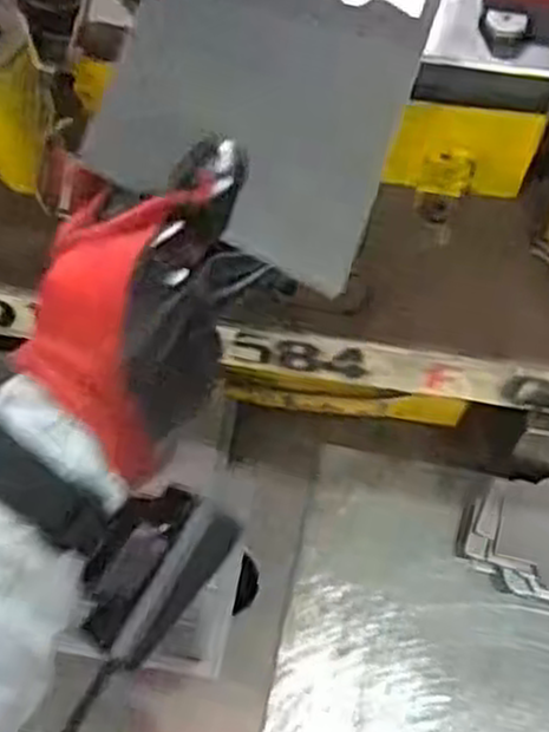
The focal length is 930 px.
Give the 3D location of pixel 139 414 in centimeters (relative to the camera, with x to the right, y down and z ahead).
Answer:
(-5.0, 1.9, 34.6)

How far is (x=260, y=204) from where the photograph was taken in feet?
1.292

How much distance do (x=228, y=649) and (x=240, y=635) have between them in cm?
1.1

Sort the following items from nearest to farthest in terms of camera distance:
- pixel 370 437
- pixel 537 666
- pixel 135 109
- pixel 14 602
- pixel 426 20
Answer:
pixel 14 602, pixel 135 109, pixel 426 20, pixel 537 666, pixel 370 437

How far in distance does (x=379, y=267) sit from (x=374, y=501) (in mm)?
156

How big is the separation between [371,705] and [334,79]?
339 millimetres

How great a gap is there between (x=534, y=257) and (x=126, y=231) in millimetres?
241

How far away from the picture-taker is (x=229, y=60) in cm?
38.8

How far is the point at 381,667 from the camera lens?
53.2 cm

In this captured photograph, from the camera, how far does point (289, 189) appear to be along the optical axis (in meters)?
0.396

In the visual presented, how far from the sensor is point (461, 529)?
0.556 meters

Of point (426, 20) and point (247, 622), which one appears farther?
point (247, 622)

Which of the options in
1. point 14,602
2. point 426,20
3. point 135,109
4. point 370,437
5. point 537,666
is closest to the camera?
point 14,602

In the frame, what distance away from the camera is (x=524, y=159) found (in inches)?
18.79

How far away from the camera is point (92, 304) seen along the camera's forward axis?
0.332 metres

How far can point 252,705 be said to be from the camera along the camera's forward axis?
52.6 centimetres

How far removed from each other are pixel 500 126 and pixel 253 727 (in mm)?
352

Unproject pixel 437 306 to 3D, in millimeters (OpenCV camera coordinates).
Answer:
(83, -29, 479)

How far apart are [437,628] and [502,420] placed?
13.6cm

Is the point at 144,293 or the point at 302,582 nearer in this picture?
the point at 144,293

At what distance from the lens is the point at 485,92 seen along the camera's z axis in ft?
1.492

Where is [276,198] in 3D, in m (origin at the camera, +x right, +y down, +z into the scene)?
(0.001, -0.069, 0.395)

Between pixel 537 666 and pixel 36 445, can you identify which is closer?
pixel 36 445
